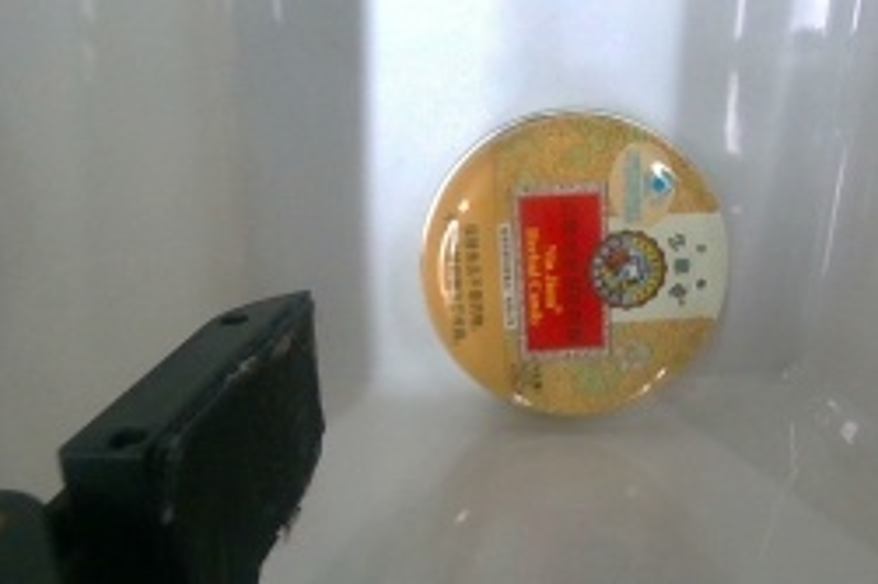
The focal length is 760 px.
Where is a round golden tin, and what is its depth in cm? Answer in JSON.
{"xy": [571, 257], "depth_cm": 17.2}
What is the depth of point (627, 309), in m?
0.176
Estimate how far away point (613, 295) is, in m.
0.175
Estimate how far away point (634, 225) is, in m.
0.171
